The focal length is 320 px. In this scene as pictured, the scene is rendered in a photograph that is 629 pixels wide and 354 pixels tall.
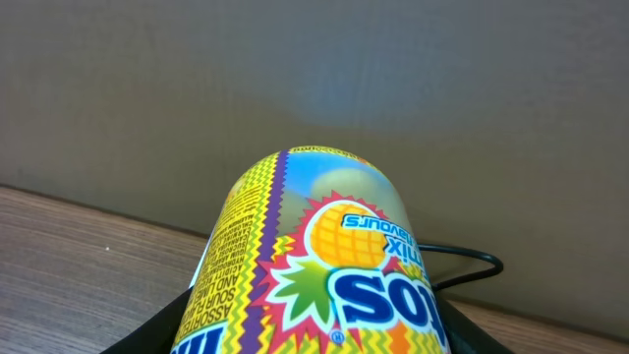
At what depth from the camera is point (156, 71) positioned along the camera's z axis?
0.667 ft

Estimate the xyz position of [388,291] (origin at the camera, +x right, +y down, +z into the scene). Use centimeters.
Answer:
(1.5, 2.2, 6.0)

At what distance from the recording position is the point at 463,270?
238 mm

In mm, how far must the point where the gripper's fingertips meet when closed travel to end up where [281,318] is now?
43

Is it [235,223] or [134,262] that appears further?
[134,262]

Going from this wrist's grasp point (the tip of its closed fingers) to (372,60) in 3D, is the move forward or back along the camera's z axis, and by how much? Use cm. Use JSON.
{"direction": "forward", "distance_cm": 7.0}

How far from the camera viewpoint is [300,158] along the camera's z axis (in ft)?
0.295

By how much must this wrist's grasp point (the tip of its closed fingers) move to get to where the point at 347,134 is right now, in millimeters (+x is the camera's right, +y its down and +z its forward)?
(22, -60, 101)

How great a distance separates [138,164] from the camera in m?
0.264

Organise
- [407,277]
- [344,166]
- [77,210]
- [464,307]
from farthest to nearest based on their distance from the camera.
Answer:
[77,210] > [464,307] > [344,166] > [407,277]

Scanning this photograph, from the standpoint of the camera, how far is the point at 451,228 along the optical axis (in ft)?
0.718

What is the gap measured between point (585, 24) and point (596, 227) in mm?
122

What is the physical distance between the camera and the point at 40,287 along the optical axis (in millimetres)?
235

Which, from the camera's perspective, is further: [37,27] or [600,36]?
[37,27]

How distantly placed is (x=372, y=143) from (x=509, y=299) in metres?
0.168

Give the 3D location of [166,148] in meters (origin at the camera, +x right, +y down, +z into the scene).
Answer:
(-0.111, -0.021, 0.245)

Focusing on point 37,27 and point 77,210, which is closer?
point 37,27

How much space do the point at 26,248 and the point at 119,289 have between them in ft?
0.323

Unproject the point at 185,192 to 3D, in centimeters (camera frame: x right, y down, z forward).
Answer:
(-10.7, 1.4, 26.9)

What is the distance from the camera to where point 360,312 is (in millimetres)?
55

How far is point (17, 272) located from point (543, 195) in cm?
37.2

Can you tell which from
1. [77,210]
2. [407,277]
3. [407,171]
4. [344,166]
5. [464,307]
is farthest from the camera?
[77,210]

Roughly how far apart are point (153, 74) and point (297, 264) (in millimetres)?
194

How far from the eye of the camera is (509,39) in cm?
14.3

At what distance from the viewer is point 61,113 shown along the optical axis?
25.1 centimetres

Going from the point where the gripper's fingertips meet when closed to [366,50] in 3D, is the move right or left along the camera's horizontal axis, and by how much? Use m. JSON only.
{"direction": "right", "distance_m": 0.028}

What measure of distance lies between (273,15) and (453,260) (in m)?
0.204
